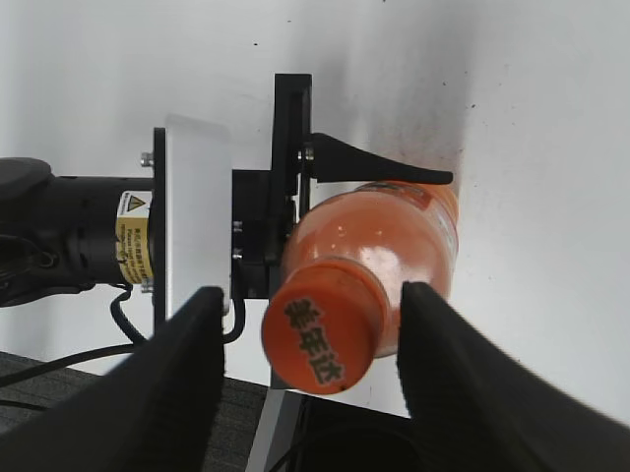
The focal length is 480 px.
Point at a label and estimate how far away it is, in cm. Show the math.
Pixel: (134, 206)
Edge pixels: (133, 191), (135, 283)
Size in the image = sqrt((135 - 133)^2 + (283 - 191)^2) = 92 px
Actual size ≈ 4.5 cm
Distance from the camera = focal length * actual size / size in the image = 480 * 4.5 / 92 = 23.5 cm
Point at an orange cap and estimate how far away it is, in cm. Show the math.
Pixel: (322, 324)
Edge pixels: (292, 276), (354, 383)
Size in the image = sqrt((354 - 292)^2 + (383 - 276)^2) = 124 px
Actual size ≈ 2.9 cm
Distance from the camera = focal length * actual size / size in the image = 480 * 2.9 / 124 = 11.2 cm
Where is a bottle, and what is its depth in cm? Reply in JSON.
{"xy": [384, 235], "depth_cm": 14.9}
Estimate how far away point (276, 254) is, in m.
0.212
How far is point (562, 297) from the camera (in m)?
0.335
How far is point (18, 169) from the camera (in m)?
0.244
